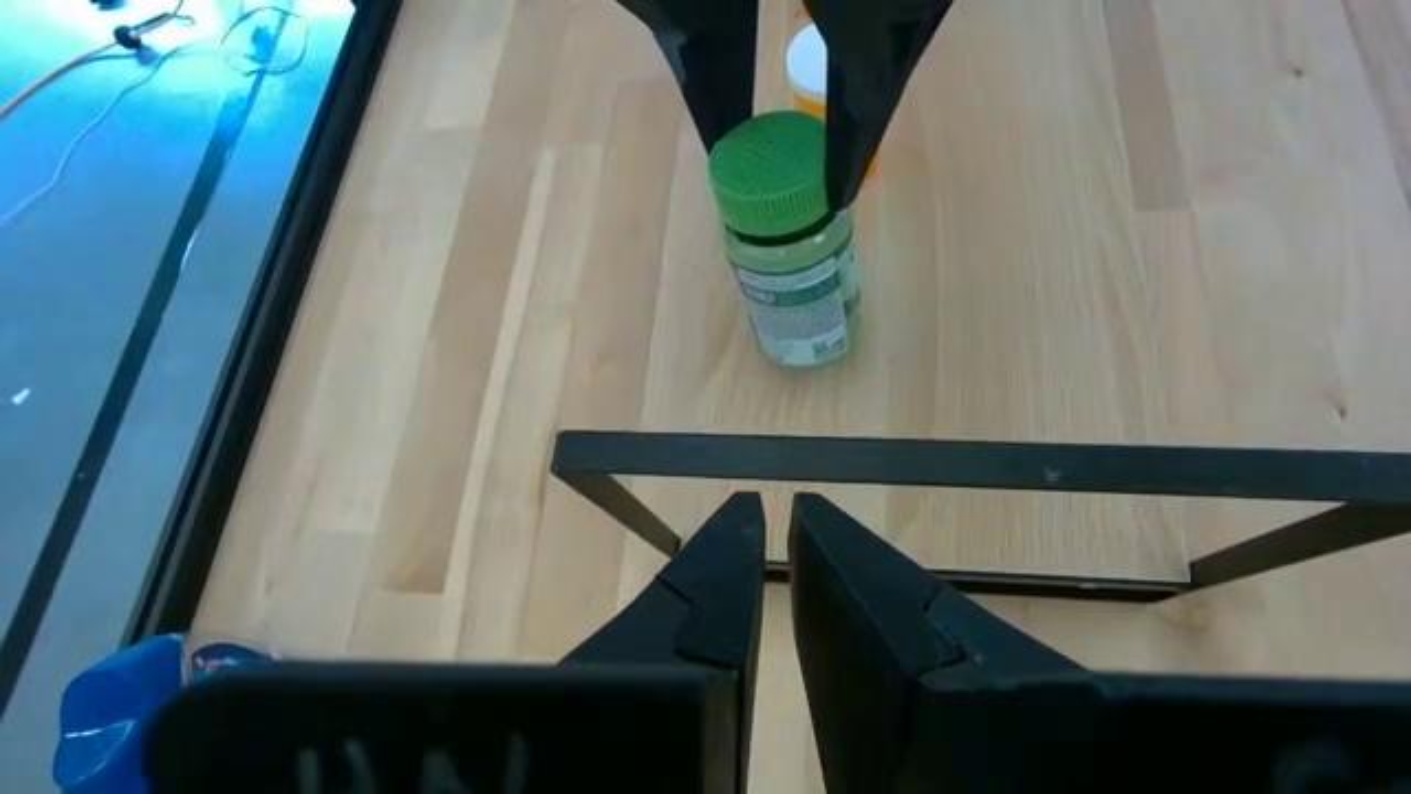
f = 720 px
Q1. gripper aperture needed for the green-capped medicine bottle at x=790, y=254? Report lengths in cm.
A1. The green-capped medicine bottle at x=790, y=254: about 4.5 centimetres.

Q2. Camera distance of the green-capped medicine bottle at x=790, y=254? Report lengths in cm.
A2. Approximately 24.9 centimetres.

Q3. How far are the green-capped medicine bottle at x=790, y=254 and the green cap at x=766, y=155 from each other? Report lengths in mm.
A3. Roughly 34 millimetres.

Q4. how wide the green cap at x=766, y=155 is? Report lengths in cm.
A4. That'd be about 3.7 centimetres.

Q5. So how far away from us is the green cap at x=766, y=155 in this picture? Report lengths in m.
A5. About 0.237 metres from the camera.

